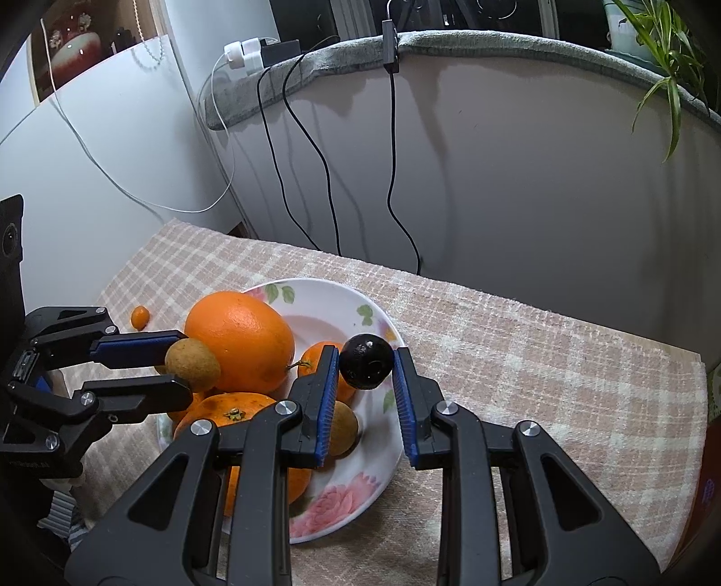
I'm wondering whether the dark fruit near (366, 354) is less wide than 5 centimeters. yes
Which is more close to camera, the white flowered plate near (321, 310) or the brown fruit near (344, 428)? brown fruit
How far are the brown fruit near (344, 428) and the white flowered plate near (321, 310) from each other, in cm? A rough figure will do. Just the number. 9
